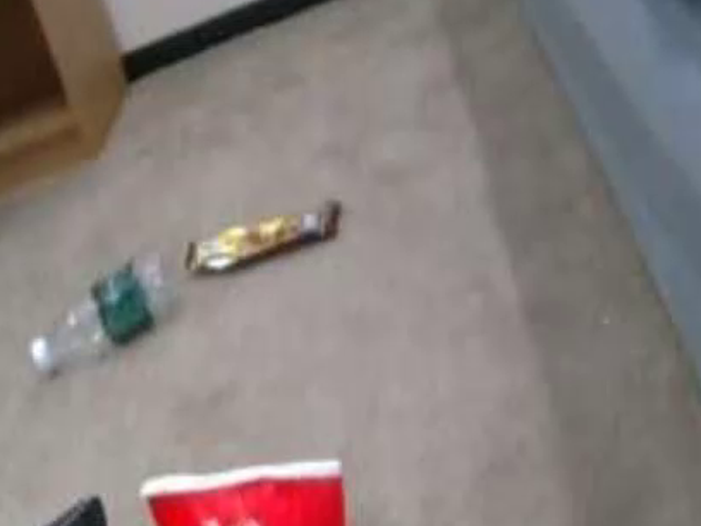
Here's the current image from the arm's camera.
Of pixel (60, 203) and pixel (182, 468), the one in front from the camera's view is pixel (182, 468).
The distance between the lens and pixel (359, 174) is 116 centimeters.
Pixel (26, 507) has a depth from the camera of 86 centimeters.
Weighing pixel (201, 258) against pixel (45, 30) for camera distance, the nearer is pixel (201, 258).
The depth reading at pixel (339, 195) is 114 centimeters.
